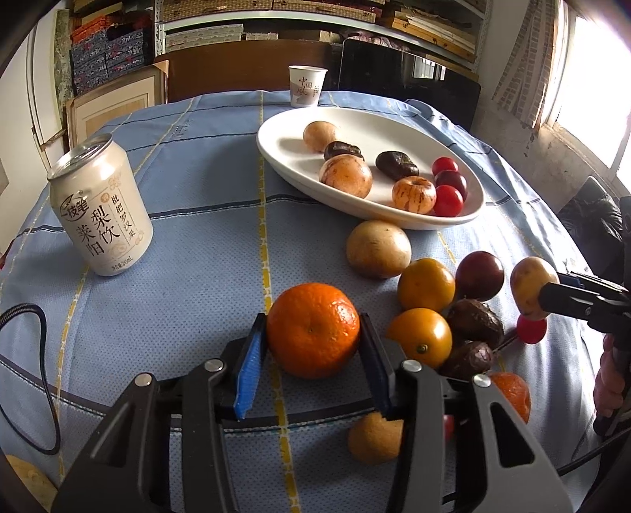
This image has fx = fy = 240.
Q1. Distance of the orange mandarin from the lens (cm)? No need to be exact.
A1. 10

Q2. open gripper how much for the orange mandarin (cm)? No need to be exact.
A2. 4

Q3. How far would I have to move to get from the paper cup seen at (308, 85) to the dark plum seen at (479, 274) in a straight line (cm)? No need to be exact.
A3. 41

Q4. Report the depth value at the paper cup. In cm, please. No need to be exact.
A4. 36

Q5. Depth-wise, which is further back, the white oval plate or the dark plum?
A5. white oval plate

